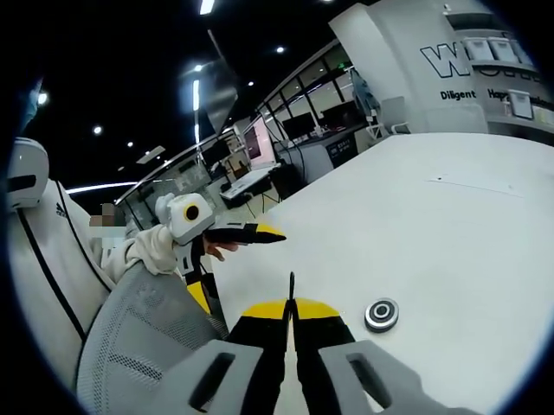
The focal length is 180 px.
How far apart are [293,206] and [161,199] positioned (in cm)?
43.4

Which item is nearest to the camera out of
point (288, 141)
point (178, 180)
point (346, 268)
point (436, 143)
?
point (346, 268)

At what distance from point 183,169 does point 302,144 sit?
400.3cm

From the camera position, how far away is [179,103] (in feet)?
9.013

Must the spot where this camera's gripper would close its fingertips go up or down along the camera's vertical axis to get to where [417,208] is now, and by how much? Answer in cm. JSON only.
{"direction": "up", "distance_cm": 6.9}

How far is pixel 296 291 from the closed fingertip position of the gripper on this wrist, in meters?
0.175

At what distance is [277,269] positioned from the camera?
361 mm

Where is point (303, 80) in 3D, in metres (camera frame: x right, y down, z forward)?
(0.419, -3.084, 3.488)

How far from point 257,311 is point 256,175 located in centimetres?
76.7

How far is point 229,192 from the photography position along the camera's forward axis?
0.817 meters

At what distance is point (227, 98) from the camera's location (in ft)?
1.945

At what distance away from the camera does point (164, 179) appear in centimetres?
448.1

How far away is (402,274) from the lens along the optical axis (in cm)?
21.6

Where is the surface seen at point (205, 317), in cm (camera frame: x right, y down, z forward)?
(-14.7, 19.5, 27.4)

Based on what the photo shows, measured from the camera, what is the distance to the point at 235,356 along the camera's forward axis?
0.047 m

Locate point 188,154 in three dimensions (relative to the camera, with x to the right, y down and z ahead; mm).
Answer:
(-2857, -1702, 4663)

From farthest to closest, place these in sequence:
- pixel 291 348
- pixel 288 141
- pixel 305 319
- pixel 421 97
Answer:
1. pixel 288 141
2. pixel 421 97
3. pixel 291 348
4. pixel 305 319

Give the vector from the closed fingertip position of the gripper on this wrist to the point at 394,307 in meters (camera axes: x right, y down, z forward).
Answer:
(0.122, 0.049, 0.039)

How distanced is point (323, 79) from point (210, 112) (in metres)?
3.435

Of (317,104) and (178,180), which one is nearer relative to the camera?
(317,104)

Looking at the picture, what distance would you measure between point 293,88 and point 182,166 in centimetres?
377.0

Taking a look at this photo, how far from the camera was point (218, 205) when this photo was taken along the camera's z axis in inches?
158.53

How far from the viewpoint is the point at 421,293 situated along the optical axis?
0.173 m

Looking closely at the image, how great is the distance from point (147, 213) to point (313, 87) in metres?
5.634

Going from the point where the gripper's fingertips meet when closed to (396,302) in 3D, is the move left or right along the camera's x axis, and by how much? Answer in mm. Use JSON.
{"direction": "right", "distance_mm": 140}

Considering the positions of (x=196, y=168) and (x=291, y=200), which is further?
(x=196, y=168)

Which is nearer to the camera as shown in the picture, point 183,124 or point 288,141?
point 288,141
